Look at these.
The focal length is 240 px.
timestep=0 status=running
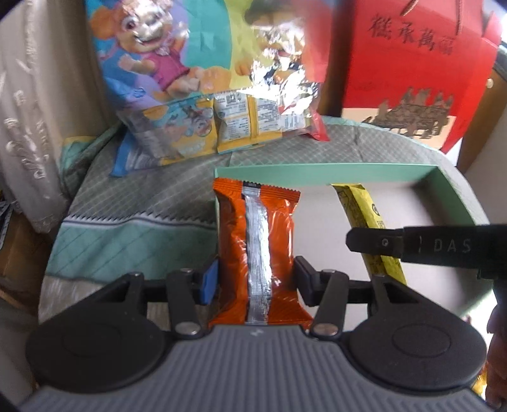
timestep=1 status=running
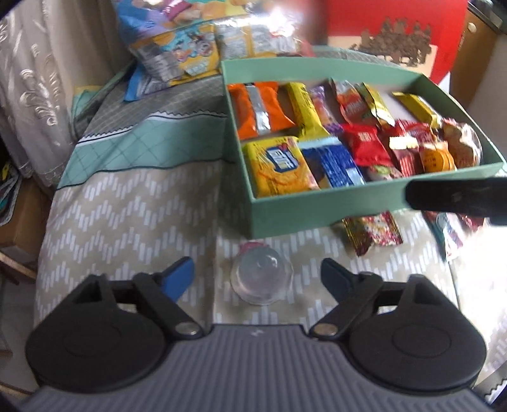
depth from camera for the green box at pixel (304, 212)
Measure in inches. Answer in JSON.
{"answer_in": 6.8}
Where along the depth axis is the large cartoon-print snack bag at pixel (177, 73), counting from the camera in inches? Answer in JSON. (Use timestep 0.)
{"answer_in": 10.4}
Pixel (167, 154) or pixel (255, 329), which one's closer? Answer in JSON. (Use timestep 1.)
{"answer": "pixel (255, 329)"}
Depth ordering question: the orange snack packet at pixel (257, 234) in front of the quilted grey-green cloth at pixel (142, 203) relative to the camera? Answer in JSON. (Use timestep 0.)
{"answer": true}
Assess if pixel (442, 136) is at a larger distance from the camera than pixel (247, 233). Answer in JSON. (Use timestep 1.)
{"answer": true}
